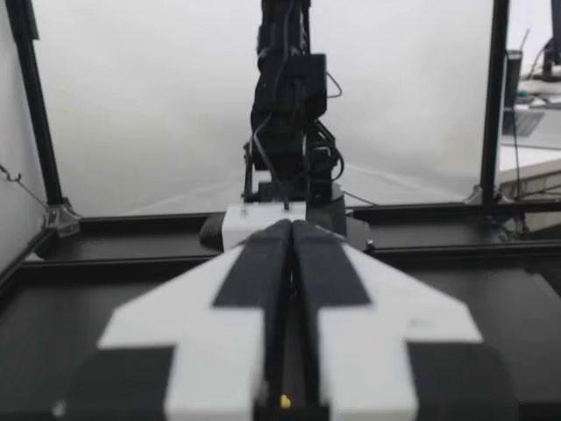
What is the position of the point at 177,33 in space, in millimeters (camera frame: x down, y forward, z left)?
(-282, 904, 194)

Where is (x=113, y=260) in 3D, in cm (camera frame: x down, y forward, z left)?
(7.5, 80.6, 26.6)

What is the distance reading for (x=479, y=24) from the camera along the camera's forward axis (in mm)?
866

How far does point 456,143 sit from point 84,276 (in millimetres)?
626

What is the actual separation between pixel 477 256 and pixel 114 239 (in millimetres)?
566

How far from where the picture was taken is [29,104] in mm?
894

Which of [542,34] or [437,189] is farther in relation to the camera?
[542,34]

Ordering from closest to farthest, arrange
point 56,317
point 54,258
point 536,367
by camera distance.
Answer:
point 536,367 < point 56,317 < point 54,258

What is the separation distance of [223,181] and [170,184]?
3.70 inches

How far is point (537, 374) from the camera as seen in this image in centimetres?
55.5

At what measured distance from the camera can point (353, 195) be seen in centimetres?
100.8

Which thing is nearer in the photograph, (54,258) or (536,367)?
(536,367)

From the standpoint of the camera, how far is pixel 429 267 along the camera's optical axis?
2.531 ft

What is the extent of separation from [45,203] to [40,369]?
0.41 metres

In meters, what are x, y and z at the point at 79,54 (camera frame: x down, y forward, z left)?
(-0.247, 0.899, 0.352)

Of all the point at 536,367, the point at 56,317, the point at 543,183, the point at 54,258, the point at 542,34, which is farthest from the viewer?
the point at 542,34

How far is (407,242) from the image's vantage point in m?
0.85

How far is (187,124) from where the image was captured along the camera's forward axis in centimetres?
96.9

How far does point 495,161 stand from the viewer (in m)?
0.92

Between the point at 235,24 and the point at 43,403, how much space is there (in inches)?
24.59

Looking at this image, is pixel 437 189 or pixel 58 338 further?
pixel 437 189

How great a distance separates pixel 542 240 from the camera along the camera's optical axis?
804mm

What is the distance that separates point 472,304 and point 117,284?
47.0cm
